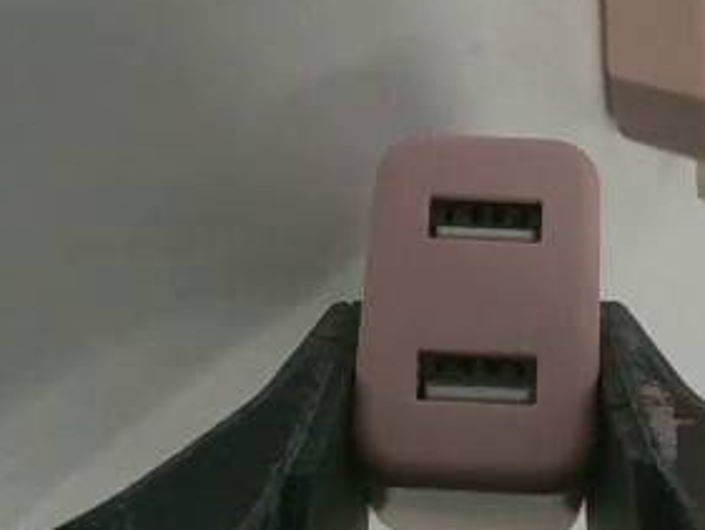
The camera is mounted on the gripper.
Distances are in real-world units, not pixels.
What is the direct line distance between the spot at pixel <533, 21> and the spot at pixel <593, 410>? Approximately 80 millimetres.
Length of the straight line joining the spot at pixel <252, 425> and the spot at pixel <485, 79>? About 82 millimetres.
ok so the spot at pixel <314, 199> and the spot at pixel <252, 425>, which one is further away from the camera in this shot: That's the spot at pixel <314, 199>.
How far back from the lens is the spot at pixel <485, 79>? Roughly 167 millimetres.
